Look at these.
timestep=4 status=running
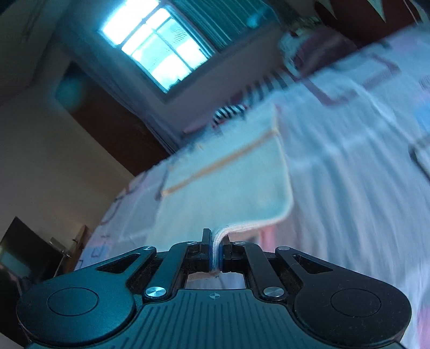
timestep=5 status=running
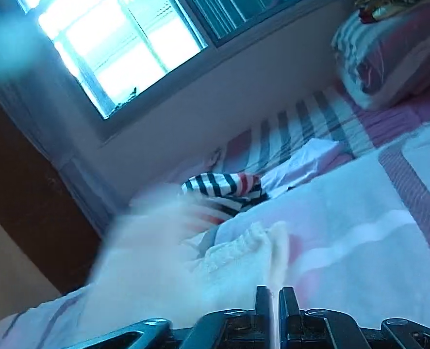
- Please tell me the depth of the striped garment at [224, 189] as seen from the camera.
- 96.3cm.
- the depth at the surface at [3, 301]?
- 228.6cm.
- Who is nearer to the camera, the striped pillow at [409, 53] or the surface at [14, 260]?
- The striped pillow at [409, 53].
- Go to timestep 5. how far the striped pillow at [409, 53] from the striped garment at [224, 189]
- 74.9cm.
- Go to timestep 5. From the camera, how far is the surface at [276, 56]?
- 178.4cm.
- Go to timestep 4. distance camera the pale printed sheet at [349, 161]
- 27.1cm.
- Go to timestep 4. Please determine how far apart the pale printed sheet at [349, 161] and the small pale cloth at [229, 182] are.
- 25.8cm.
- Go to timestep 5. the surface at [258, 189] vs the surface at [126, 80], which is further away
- The surface at [126, 80].
